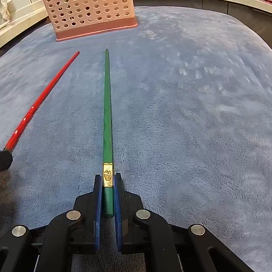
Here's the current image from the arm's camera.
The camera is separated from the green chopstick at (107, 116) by 16.4 centimetres.
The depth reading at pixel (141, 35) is 28.7 centimetres.
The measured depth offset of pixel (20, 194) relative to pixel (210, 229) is 2.2 centimetres.
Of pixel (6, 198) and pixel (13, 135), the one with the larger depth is pixel (13, 135).
